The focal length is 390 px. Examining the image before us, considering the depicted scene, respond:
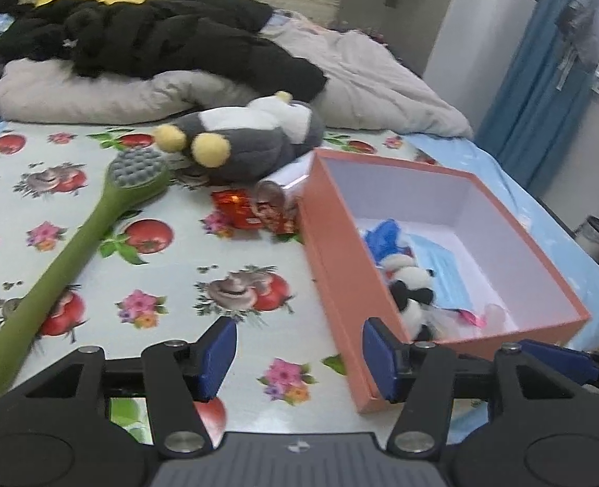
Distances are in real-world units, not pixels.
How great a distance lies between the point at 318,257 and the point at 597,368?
0.379 meters

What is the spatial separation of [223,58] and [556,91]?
2.163 meters

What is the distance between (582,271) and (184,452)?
37.44 inches

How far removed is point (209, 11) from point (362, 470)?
1.051 meters

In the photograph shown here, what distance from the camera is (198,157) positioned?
540 millimetres

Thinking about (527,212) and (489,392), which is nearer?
(489,392)

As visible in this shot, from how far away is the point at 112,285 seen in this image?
42.5 cm

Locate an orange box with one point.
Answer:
(338, 268)

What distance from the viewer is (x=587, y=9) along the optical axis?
1.019 meters

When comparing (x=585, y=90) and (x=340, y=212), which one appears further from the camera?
(x=585, y=90)

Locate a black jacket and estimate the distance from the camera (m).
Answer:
[156, 38], 0.721 m

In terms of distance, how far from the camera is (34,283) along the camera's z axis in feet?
1.271

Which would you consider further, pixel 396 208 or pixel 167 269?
pixel 396 208

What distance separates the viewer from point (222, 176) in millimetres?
618

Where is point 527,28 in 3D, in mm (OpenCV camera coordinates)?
(1512, -1411, 1968)

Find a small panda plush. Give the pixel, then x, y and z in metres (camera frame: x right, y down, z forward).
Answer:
[411, 294], at (0.134, 0.061, 0.452)

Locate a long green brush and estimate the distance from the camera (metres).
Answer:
(77, 257), 0.417 metres

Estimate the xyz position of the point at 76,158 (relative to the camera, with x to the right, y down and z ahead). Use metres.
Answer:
(-0.381, -0.143, 0.578)

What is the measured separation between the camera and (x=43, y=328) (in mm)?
349

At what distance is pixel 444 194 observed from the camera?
655 mm

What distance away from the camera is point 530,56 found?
6.732 feet
